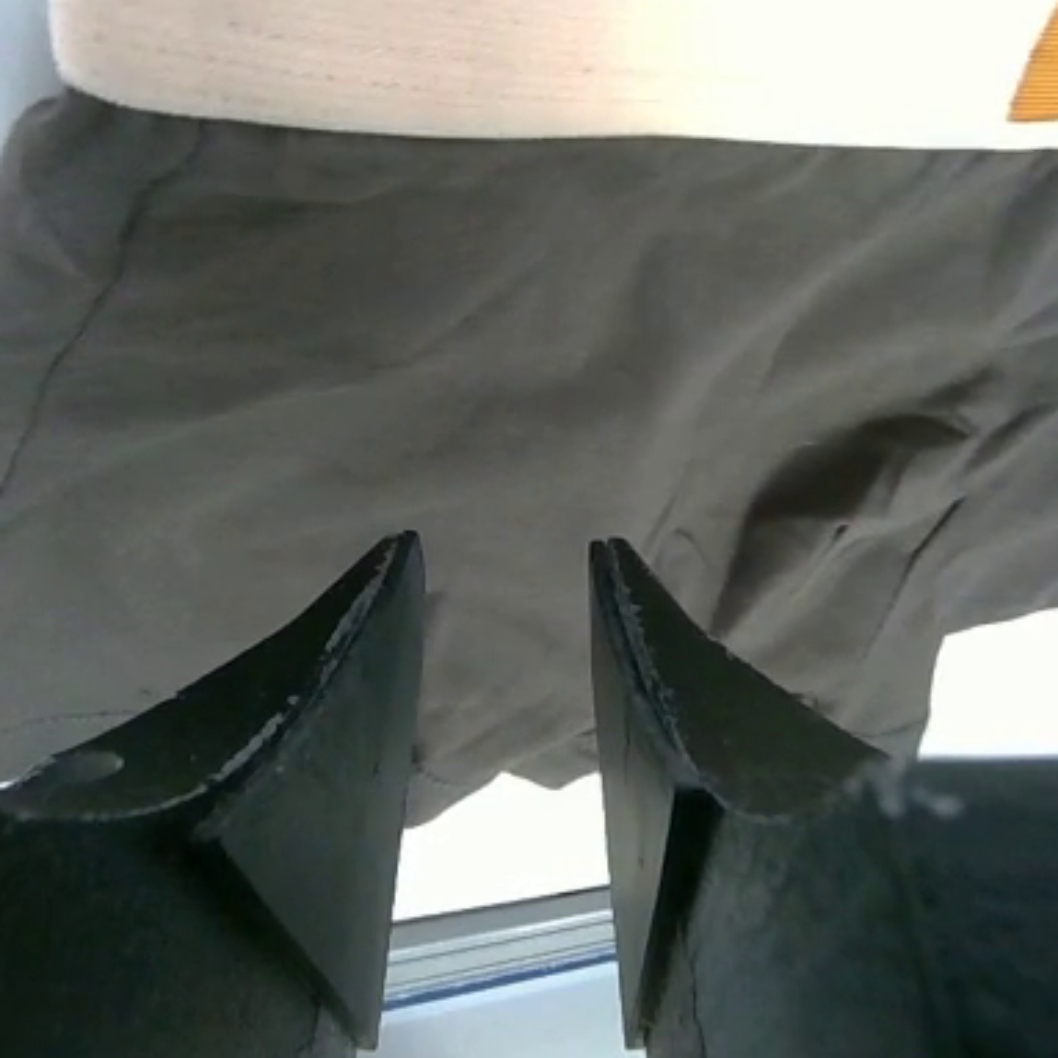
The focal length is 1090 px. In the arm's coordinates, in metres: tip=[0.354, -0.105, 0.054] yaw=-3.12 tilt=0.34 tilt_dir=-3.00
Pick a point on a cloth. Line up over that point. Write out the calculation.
Cloth: pixel (581, 363)
Going straight down, the gripper lands at: (436, 356)
Error right in the picture ~ 0.025 m
Error up in the picture ~ -0.011 m
Picture right, in the arm's axes = (cos(yaw), sin(yaw)) = (cos(-3.12), sin(-3.12)) = (-1.000, -0.022)
Picture up, in the arm's axes = (-sin(yaw), cos(yaw)) = (0.022, -1.000)
Move = error right * picture right + error up * picture up = 0.025 * (-1.000, -0.022) + (-0.011) * (0.022, -1.000) = (-0.025, 0.010) m
New position = tip + move = (0.354, -0.105) + (-0.025, 0.010) = (0.329, -0.095) m
Length of the move = sqrt((-0.025)**2 + 0.010**2) = 0.027 m
Lined up before moving (within 0.02 m)? 0.027 >= 0.02, so no
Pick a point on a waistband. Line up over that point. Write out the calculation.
Waistband: pixel (581, 1)
Going straight down, the gripper lands at: (436, 356)
Error right in the picture ~ 0.023 m
Error up in the picture ~ 0.056 m
Picture right, in the arm's axes = (cos(yaw), sin(yaw)) = (cos(-3.12), sin(-3.12)) = (-1.000, -0.022)
Picture up, in the arm's axes = (-sin(yaw), cos(yaw)) = (0.022, -1.000)
Move = error right * picture right + error up * picture up = 0.023 * (-1.000, -0.022) + 0.056 * (0.022, -1.000) = (-0.022, -0.057) m
New position = tip + move = (0.354, -0.105) + (-0.022, -0.057) = (0.332, -0.162) m
Length of the move = sqrt((-0.022)**2 + (-0.057)**2) = 0.061 m
Lined up before moving (within 0.02 m)? 0.061 >= 0.02, so no
